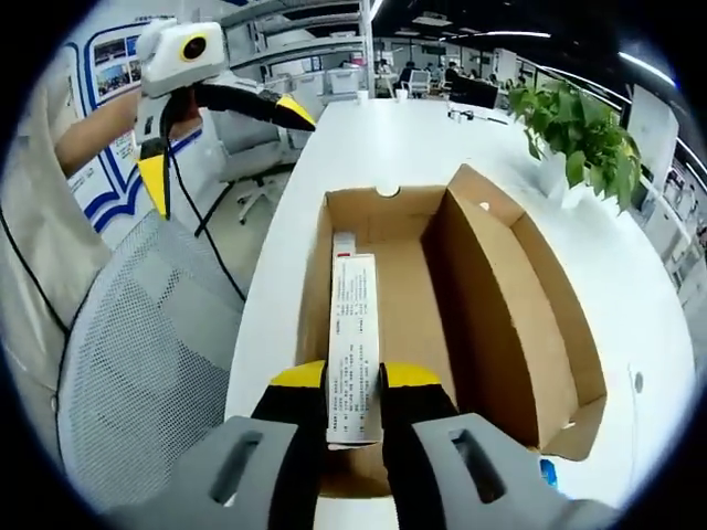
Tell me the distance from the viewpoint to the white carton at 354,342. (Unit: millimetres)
Roughly 119 mm
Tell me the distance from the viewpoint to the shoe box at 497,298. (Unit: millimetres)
Roughly 163 mm
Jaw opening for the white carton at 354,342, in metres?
Roughly 0.026 m
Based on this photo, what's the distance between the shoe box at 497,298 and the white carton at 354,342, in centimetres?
Roughly 12.6 cm
